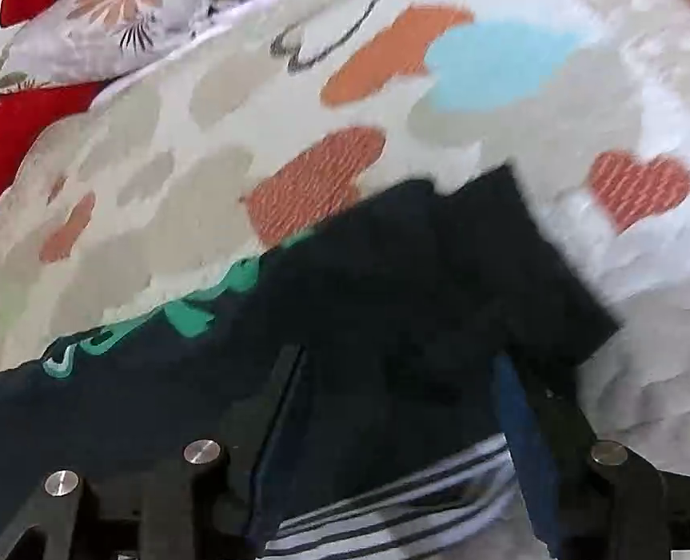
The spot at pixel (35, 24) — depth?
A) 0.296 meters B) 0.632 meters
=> B)
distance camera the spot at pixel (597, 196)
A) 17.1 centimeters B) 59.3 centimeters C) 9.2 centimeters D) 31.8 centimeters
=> A)
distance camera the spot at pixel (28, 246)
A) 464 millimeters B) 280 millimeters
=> A)
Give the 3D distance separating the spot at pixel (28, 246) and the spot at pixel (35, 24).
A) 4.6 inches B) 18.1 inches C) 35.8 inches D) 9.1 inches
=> B)
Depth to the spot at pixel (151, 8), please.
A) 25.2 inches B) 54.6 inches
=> A)
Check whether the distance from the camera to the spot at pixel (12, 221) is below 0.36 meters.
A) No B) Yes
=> A)
